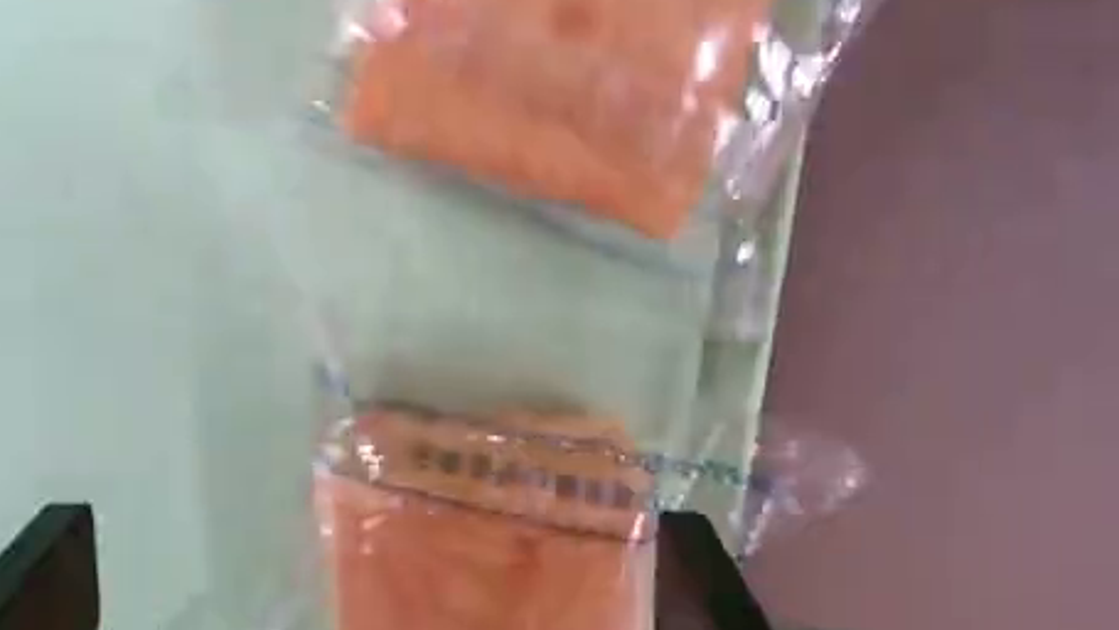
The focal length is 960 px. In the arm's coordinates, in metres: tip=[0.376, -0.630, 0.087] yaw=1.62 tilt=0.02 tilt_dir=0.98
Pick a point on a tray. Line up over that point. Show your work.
Tray: pixel (15, 259)
Where the gripper would land: (400, 368)
Gap right in the image ≈ -0.096 m
Gap up in the image ≈ 0.028 m
Image right, in the arm's axes = (cos(yaw), sin(yaw)) = (cos(1.62), sin(1.62)) = (-0.049, 0.999)
Image up, in the arm's axes = (-sin(yaw), cos(yaw)) = (-0.999, -0.049)
Move = gap right · image right + gap up · image up = -0.096 · (-0.049, 0.999) + 0.028 · (-0.999, -0.049) = (-0.023, -0.097) m
Target = tip + move = (0.376, -0.630) + (-0.023, -0.097) = (0.353, -0.727) m
Distance to move = √((-0.023)² + (-0.097)²) = 0.100 m
Lined up before the move (within 0.02 m)? 0.100 ≥ 0.02, so no
